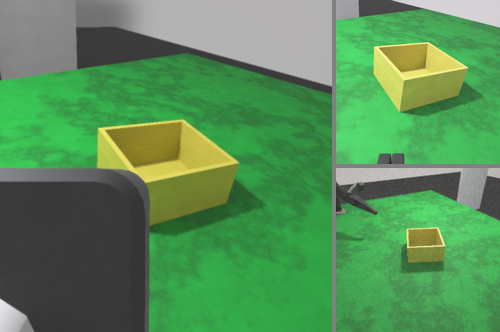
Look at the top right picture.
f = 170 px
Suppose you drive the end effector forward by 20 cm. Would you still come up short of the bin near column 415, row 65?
yes

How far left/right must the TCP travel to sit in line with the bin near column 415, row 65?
right: 0.04 m

